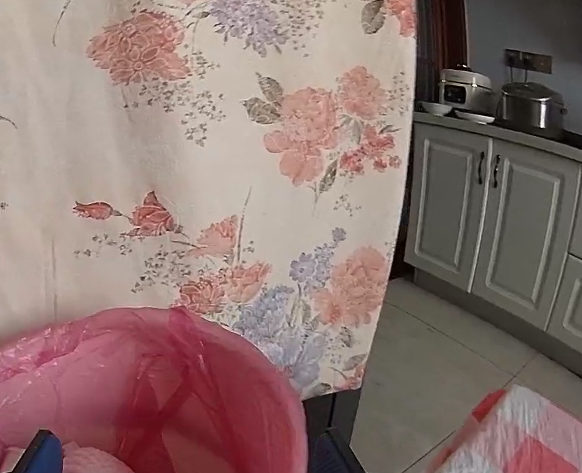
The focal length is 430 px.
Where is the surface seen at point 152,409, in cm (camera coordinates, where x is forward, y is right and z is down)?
(30.8, -10.7, 13.6)

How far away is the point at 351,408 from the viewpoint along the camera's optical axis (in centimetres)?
66.4

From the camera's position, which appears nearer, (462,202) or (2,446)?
(2,446)

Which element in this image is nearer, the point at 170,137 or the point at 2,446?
the point at 2,446

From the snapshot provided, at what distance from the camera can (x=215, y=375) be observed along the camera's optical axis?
26.9cm

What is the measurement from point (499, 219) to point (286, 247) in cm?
136.9

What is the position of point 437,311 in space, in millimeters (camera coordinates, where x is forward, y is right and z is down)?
(1797, 650, 292)

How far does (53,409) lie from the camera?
27.4cm

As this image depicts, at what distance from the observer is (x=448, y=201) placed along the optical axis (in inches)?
68.90

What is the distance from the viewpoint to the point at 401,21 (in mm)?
510

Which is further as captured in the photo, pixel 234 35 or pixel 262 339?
pixel 262 339

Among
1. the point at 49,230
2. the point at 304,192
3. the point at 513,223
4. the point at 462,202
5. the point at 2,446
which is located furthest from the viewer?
the point at 462,202

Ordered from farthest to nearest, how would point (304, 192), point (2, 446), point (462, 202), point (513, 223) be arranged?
point (462, 202), point (513, 223), point (304, 192), point (2, 446)

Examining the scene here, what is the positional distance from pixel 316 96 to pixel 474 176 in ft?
4.495

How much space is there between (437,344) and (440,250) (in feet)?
1.481

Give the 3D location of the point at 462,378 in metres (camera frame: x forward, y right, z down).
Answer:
(1.374, 0.623, 0.452)

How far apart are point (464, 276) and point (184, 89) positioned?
1643 millimetres

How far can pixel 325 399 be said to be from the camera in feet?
2.015

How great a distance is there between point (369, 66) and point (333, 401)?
0.477 m

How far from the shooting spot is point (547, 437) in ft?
0.947

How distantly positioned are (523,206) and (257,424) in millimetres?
1555

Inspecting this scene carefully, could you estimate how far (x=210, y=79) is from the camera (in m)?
0.374

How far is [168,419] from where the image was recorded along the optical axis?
309 mm
